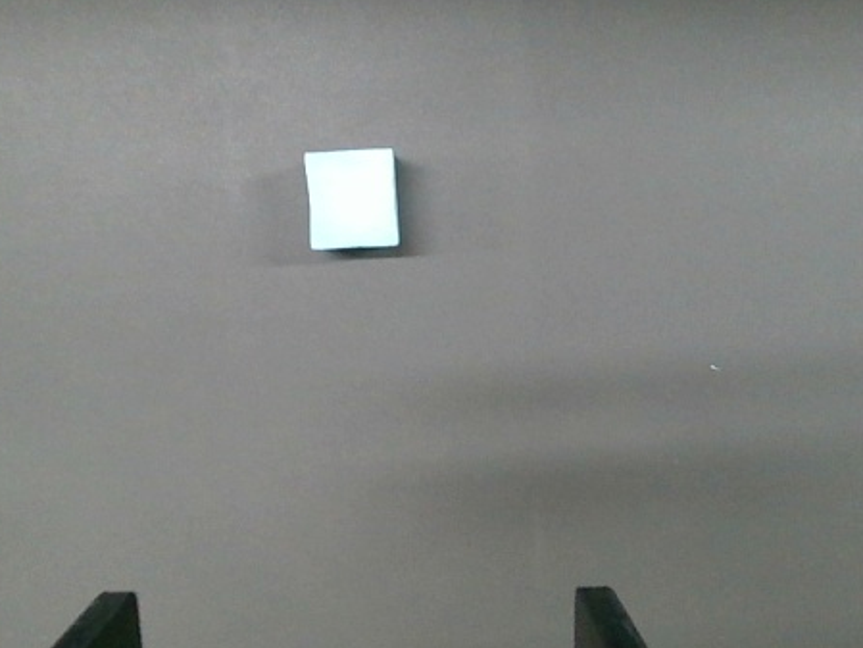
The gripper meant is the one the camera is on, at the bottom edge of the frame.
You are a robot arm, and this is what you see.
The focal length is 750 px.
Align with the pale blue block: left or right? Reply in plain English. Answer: Relative to the gripper, the pale blue block is on the left.
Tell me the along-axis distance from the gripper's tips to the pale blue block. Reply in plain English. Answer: The pale blue block lies ahead of the gripper tips, along the gripper axis, by 0.331 m.
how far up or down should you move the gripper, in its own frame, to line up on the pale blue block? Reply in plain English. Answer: The gripper's vertical error to the pale blue block, expressed in its own frame, is 0.145 m up.
